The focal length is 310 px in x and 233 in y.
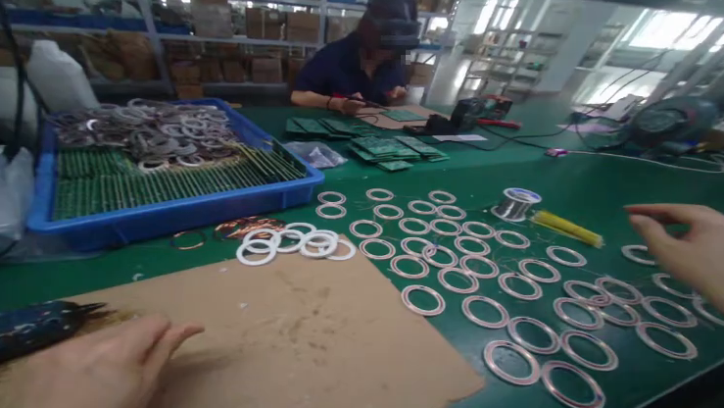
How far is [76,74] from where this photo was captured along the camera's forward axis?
69.1 cm

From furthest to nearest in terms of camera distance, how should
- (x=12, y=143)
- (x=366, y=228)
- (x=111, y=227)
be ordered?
(x=12, y=143)
(x=366, y=228)
(x=111, y=227)

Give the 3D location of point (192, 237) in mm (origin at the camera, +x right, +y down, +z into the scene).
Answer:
(-245, 64, 412)

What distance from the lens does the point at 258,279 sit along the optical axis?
13.86 inches

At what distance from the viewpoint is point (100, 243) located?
0.357m

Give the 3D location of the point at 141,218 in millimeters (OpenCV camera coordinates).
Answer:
(-282, 25, 359)

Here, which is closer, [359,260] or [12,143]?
[359,260]

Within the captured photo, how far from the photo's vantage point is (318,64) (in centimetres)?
113.4

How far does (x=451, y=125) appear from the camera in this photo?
1027mm

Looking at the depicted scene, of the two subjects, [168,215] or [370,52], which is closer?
[168,215]

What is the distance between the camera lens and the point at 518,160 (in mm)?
875

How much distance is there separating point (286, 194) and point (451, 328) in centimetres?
32.7

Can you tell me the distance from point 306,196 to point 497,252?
31.7 cm

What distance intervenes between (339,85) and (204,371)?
4.105 feet

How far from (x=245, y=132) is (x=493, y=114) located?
1.087 meters

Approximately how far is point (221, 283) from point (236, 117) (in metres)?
0.551

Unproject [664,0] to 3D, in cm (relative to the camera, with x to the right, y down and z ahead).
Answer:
(58.9, -52.7, 69.6)

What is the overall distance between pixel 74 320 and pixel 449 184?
0.653 metres

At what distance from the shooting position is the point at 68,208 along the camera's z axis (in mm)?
337

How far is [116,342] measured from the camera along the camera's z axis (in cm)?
15.9

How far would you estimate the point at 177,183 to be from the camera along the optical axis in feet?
1.424

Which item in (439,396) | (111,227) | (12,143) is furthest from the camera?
(12,143)

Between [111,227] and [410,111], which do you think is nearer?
[111,227]
